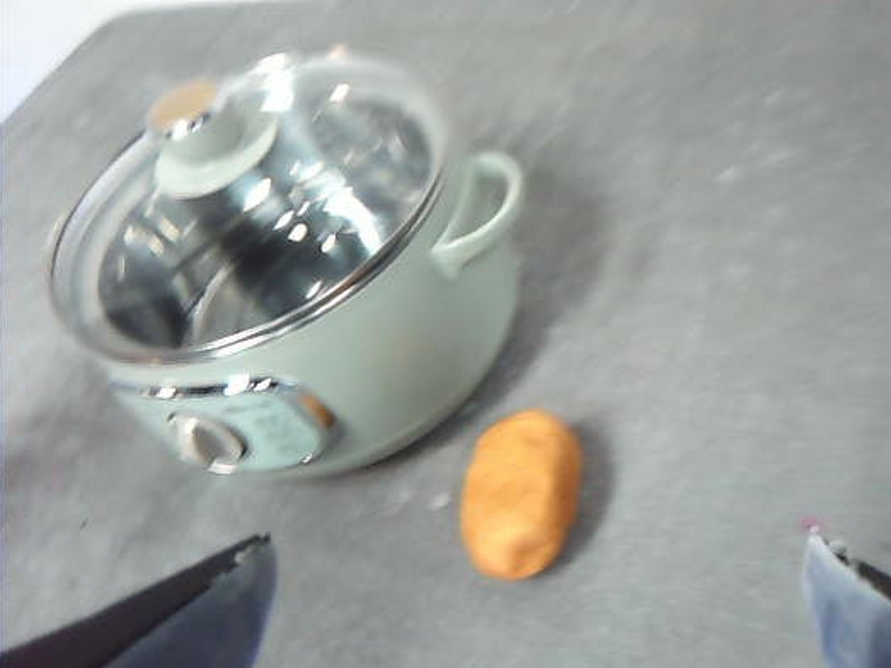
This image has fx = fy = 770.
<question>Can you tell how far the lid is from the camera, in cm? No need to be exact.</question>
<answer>49</answer>
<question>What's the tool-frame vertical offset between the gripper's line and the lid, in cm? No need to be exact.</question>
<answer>up: 3</answer>
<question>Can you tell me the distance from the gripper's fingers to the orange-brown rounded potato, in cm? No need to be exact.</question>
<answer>24</answer>
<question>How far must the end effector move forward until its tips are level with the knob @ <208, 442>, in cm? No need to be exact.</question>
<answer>25</answer>
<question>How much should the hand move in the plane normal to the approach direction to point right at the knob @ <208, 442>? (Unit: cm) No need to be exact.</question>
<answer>left: 18 and down: 9</answer>
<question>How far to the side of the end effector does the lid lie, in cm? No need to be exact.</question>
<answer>left: 18</answer>
